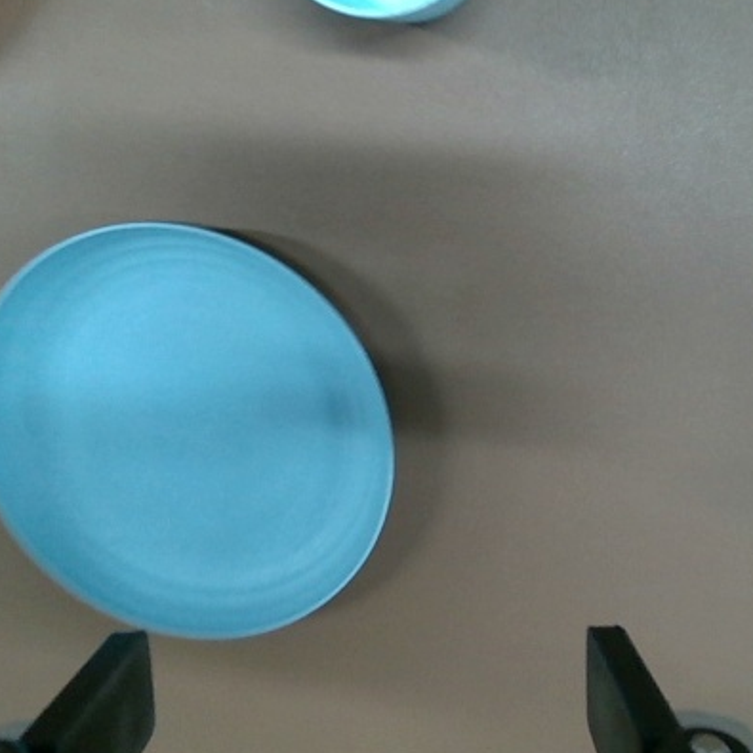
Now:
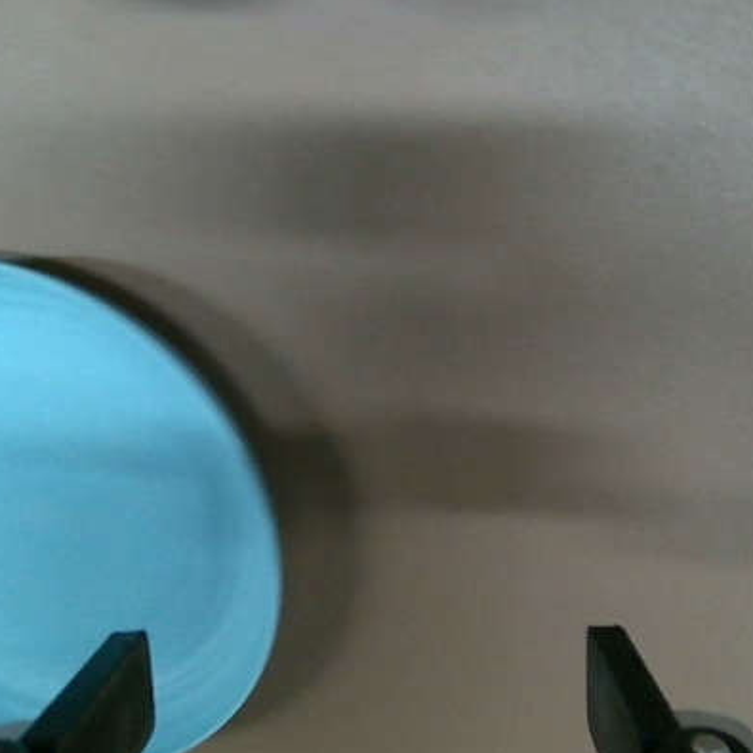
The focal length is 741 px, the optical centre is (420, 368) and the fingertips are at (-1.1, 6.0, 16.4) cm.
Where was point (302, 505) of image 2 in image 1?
[406, 422]
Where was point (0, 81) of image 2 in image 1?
[206, 96]
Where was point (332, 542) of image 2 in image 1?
[426, 454]
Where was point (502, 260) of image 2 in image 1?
[569, 251]
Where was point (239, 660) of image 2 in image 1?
[346, 548]
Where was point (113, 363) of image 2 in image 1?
[270, 308]
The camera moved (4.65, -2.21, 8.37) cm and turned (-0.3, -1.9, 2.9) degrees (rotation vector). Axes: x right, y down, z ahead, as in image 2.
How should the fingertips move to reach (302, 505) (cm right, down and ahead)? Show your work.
In image 1: (406, 422)
Lens distortion: small
Corrected for the turn = (406, 422) rotated by (0.3, 1.9, -2.9) degrees = (433, 418)
Shift in x = 433 - 302 = 131 px
Pixels from centre = 433 - 420 = 13 px
Depth = (focal length × move right - pixels from centre × move ahead) / shift = (741 × 4.65 - 13 × 8.37) / 131 = (3445.65 - 108.81) / 131 = 3336.84 / 131 = 25.5 cm
Right of the camera = (x - centre x) × depth / focal length = (302 - 420) × 25.5 / 741 = -4.1 cm
Down from the camera = (y - centre y) × depth / focal length = (505 - 368) × 25.5 / 741 = 4.7 cm
Offset = (right, down, depth) - fingertips = (-4.1, 4.7, 25.5) - (-1.1, 6.0, 16.4) = (-3.0, -1.3, 9.1) cm
Is that point where the fingertips would close? no
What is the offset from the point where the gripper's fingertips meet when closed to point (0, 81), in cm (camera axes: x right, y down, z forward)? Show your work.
In image 1: (206, 96)
Lens distortion: small
Corrected for the turn = (206, 96) rotated by (0.3, 1.9, -2.9) degrees = (219, 105)
Shift in x = 219 - 0 = 219 px
Pixels from centre = 219 - 420 = -201 px
Depth = (focal length × move right - pixels from centre × move ahead) / shift = (741 × 4.65 - (-201) × 8.37) / 219 = (3445.65 - (-1682.37)) / 219 = 5128.02 / 219 = 23.4 cm
Right of the camera ≈ -13.4 cm
Down from the camera ≈ -9.2 cm
Offset = (right, down, depth) - fingertips = (-13.4, -9.2, 23.4) - (-1.1, 6.0, 16.4) = (-12.3, -15.2, 7.0) cm
Is that point where the fingertips would close? no
